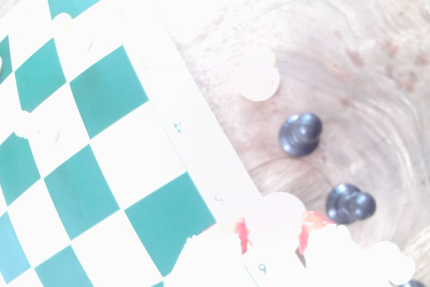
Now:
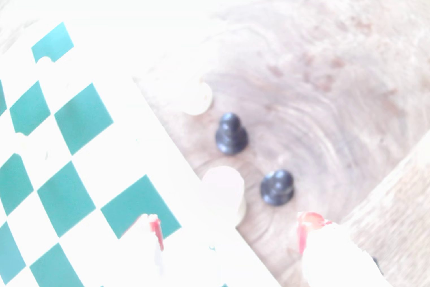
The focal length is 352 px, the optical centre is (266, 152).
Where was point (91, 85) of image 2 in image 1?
[121, 48]
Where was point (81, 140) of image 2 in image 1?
[104, 120]
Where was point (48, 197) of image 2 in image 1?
[58, 188]
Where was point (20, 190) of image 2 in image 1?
[23, 175]
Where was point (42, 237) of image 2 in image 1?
[51, 236]
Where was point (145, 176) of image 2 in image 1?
[186, 174]
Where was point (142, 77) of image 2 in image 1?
[188, 45]
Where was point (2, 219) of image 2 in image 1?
[2, 209]
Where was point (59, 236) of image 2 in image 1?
[71, 238]
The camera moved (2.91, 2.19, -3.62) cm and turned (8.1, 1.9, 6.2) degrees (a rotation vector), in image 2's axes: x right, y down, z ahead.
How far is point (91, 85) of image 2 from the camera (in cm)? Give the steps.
Match in image 1: (121, 48)
Lens distortion: too large to triangulate
Depth ≈ 19.7 cm
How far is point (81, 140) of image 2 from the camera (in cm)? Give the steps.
Match in image 1: (104, 120)
Lens distortion: too large to triangulate
Depth ≈ 18.7 cm
